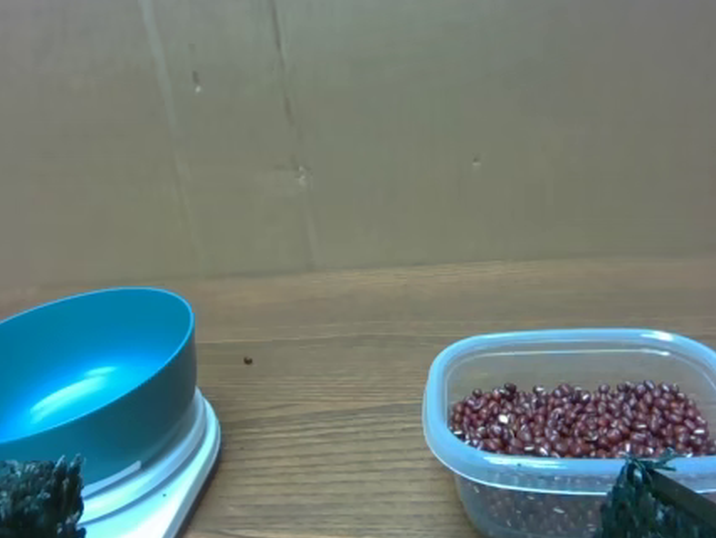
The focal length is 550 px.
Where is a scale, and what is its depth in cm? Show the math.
Position in the image: (138, 503)
Endpoints: (107, 478), (185, 522)
Apparent size = sqrt((185 - 107)**2 + (522 - 478)**2) = 90 px
Actual size ~ 5.0 cm
Depth = focal length * actual size / apparent size = 550 * 5.0 / 90 = 30.6 cm
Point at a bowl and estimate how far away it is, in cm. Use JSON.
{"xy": [68, 384], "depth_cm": 39.6}
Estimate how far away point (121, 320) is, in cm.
40.1
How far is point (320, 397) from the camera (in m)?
0.421
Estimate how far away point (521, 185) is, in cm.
57.1
